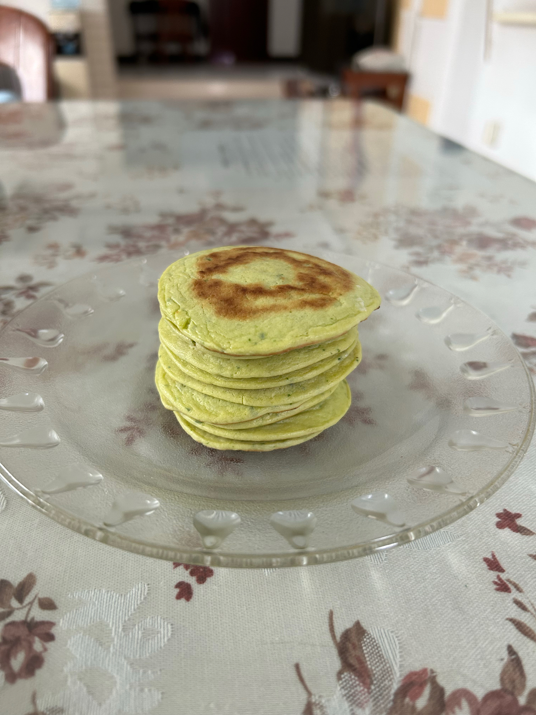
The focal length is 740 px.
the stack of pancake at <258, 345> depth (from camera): 316 mm
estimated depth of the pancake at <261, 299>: 336 mm
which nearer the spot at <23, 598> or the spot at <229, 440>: The spot at <23, 598>
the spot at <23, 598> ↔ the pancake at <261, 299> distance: 157 mm
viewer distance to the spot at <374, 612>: 279 mm
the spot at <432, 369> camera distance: 373 mm
